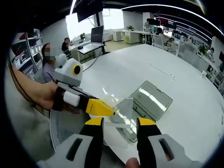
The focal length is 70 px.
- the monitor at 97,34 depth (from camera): 74.1 cm
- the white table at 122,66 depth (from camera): 58.2 cm
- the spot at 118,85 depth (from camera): 43.9 cm
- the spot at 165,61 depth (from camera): 62.2 cm
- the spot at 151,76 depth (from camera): 47.4 cm
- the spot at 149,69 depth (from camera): 53.1 cm
